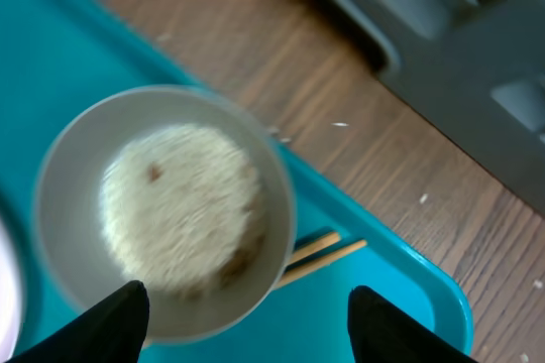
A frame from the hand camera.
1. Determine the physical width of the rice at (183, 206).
9.1 cm
